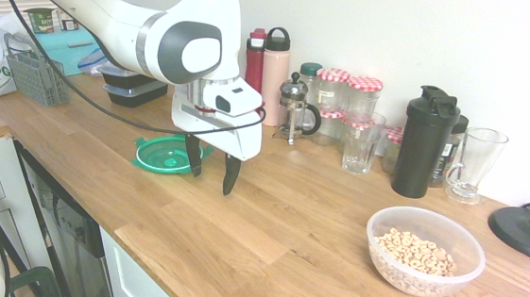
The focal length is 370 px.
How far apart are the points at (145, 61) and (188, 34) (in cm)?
7.1
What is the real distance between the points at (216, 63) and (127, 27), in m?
0.134
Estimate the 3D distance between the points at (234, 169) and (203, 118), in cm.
10.6
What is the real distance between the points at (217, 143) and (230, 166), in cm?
4.5
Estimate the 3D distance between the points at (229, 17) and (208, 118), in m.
0.173
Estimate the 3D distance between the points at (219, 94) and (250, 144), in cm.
9.3
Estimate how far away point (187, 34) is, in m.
0.477
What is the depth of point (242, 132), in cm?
57.6
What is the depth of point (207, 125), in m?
0.644
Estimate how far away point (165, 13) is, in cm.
50.1
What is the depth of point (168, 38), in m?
0.471
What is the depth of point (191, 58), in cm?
49.1
